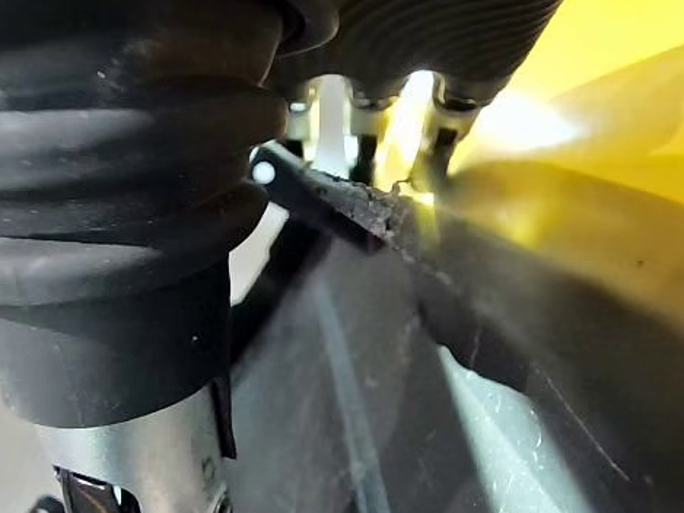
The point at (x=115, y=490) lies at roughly 8 centimeters from the camera.
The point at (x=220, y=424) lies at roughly 9 centimeters from the camera.
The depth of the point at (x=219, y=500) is 10 centimeters.
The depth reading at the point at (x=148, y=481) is 8 centimeters.
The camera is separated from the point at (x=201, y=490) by 9 centimeters.
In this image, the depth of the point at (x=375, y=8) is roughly 8 centimeters.
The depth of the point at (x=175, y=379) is 7 centimeters.
